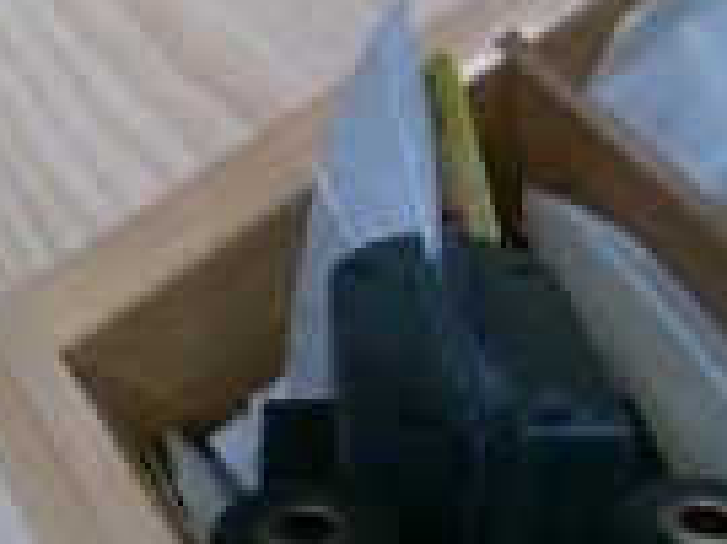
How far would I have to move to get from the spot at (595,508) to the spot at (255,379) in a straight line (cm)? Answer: 8.4 cm
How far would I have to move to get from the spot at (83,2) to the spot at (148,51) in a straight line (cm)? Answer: 2.7 cm
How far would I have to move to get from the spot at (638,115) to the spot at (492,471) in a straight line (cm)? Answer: 9.7 cm
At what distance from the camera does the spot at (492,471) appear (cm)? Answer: 7.8 cm
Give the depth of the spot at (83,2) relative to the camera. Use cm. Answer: 28.1 cm
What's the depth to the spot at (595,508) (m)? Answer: 0.078 m
